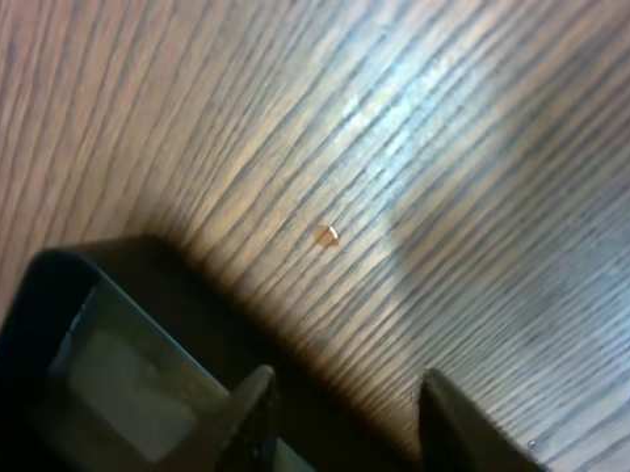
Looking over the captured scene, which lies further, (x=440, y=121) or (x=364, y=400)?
(x=364, y=400)

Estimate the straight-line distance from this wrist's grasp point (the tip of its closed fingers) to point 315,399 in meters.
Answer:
0.097

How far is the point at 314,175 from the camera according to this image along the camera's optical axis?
166 millimetres

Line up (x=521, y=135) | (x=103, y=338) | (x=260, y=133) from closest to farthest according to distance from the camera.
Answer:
(x=521, y=135)
(x=260, y=133)
(x=103, y=338)

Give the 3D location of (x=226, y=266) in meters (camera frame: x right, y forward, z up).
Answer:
(-0.039, 0.193, -0.014)

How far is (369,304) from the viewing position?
173 millimetres

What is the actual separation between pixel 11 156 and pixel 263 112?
144mm

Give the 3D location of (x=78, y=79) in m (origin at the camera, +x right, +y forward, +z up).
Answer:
(-0.104, 0.195, 0.070)

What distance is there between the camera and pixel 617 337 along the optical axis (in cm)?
14.2

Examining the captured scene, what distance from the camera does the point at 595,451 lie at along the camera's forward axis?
156 mm

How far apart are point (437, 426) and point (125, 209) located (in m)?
0.177

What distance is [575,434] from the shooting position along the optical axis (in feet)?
0.516

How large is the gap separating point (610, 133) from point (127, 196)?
0.640 feet

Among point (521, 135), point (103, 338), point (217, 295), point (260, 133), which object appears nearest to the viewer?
point (521, 135)

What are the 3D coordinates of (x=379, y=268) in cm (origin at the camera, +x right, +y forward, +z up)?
(2.6, 16.7, -1.3)

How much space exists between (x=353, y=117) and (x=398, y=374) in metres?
0.107

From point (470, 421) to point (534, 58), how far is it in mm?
115

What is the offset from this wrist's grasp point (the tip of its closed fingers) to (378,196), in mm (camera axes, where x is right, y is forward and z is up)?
(18, 65, 50)

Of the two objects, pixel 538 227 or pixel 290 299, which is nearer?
pixel 538 227

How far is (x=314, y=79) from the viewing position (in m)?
0.156

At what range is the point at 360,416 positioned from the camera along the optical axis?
190 millimetres

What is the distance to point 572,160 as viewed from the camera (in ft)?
0.435

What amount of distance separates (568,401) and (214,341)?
0.457 ft

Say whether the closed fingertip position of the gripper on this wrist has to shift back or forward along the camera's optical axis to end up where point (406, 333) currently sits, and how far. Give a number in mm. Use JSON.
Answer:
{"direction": "forward", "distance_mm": 76}

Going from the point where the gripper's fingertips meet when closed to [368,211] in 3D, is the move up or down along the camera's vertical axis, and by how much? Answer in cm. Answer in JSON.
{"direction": "up", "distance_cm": 4.4}

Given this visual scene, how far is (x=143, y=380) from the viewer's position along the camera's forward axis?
23.4 cm
